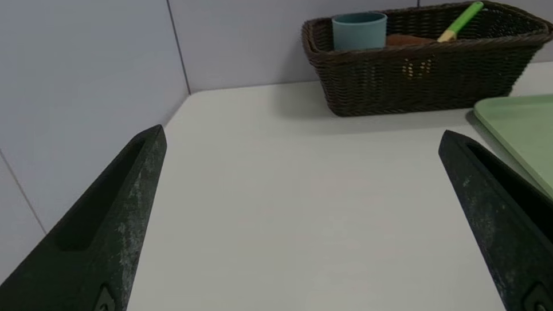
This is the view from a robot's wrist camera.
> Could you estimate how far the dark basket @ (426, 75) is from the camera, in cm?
roughly 45.2 cm
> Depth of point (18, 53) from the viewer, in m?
roughly 0.315 m
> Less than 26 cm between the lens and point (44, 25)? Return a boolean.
false
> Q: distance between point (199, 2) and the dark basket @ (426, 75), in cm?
roughly 37.5 cm
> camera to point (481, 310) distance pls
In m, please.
roughly 0.235 m
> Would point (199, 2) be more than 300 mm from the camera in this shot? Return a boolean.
true
